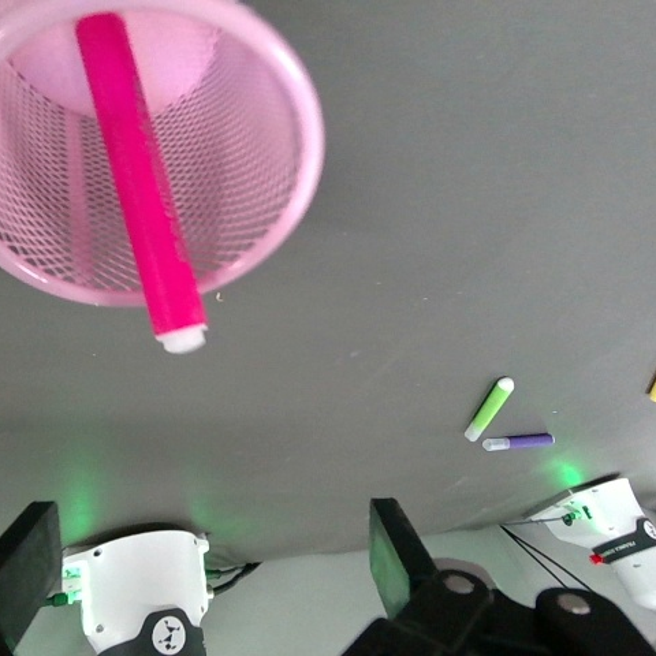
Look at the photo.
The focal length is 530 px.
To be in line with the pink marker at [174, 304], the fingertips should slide 1 cm left.
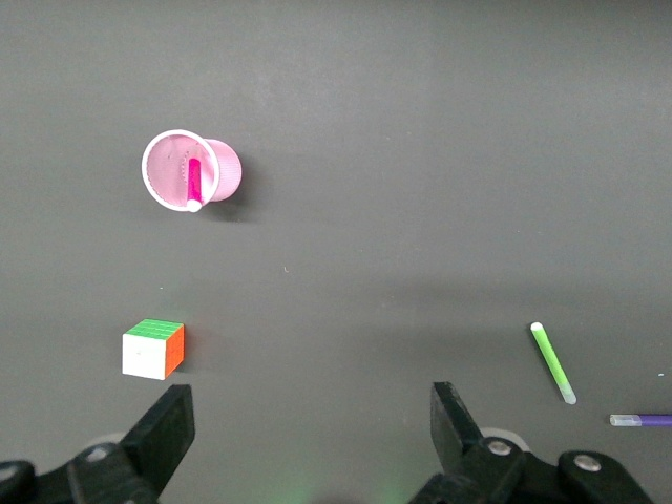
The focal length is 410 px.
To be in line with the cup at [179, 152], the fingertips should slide 19 cm left.
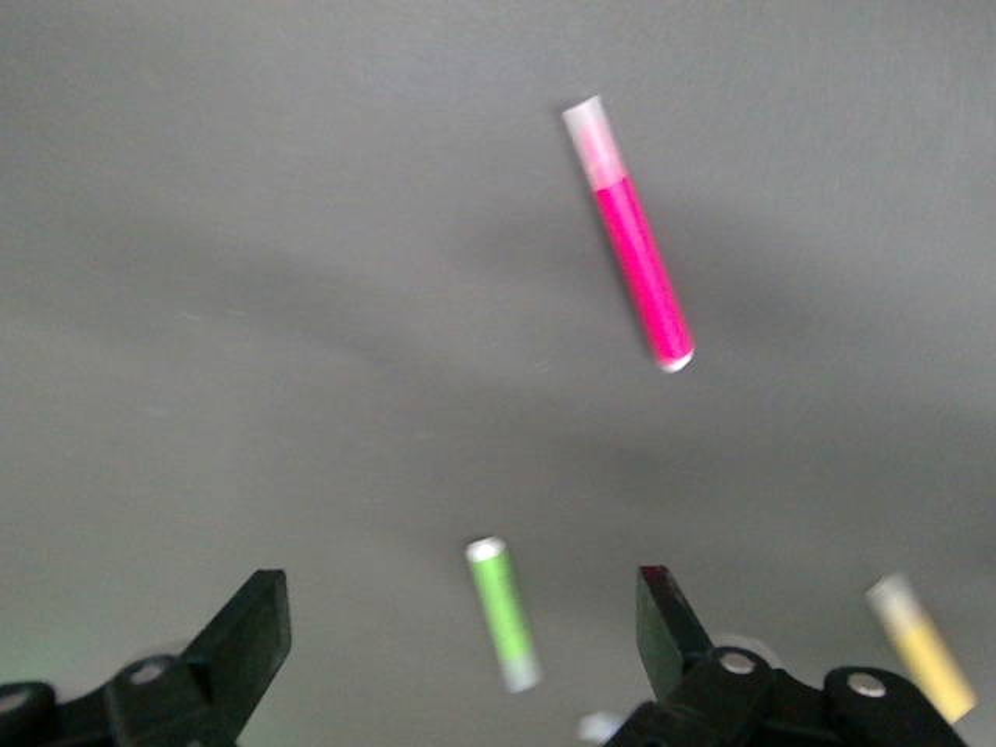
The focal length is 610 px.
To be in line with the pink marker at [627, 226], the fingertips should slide 7 cm right.
